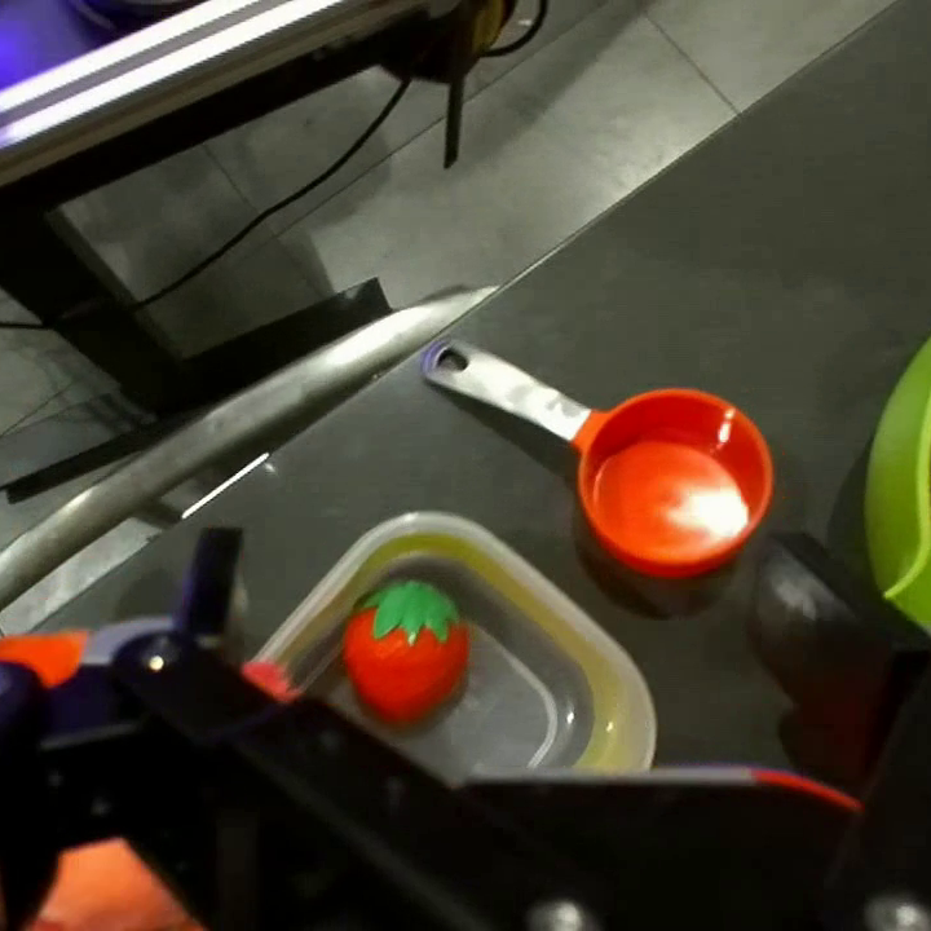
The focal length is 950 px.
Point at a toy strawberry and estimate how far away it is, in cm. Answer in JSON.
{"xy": [404, 654], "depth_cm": 31.4}
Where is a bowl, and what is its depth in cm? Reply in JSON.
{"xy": [627, 684], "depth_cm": 28.5}
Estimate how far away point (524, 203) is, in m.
1.360
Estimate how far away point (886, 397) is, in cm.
36.0
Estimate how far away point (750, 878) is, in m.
0.083
